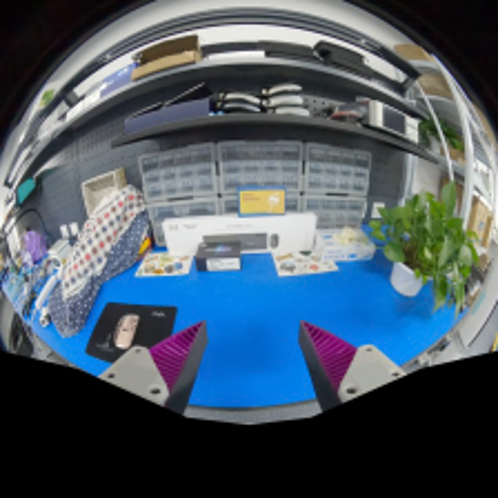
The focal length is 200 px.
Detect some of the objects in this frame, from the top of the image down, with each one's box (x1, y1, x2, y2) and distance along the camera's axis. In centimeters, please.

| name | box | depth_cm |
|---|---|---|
| dark blue box | [124, 98, 211, 136] | 43.1 |
| clear plastic drawer cabinet | [218, 140, 302, 193] | 60.1 |
| clear plastic drawer cabinet | [305, 142, 371, 196] | 61.5 |
| clear plastic drawer cabinet | [138, 145, 218, 202] | 61.0 |
| patterned cloth | [62, 185, 145, 300] | 49.7 |
| yellow box | [238, 187, 285, 216] | 60.4 |
| small black box | [196, 242, 240, 271] | 60.5 |
| sticker sheet | [271, 251, 338, 276] | 64.5 |
| sticker sheet | [136, 253, 193, 278] | 65.8 |
| black mouse pad | [87, 302, 178, 362] | 42.6 |

